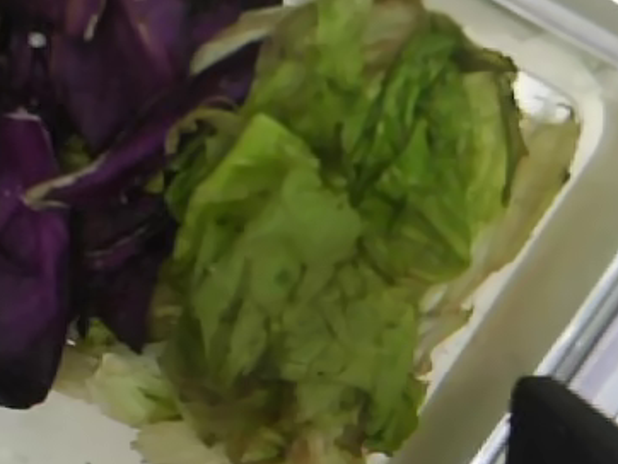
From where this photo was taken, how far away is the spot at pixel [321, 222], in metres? Approximately 0.169m
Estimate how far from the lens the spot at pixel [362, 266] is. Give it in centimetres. Approximately 17.9cm
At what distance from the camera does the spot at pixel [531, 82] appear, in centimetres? Approximately 18.9cm
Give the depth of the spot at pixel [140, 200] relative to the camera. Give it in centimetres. Approximately 18.5cm
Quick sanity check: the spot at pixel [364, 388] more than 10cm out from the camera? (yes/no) Yes
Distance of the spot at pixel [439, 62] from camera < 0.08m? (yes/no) No
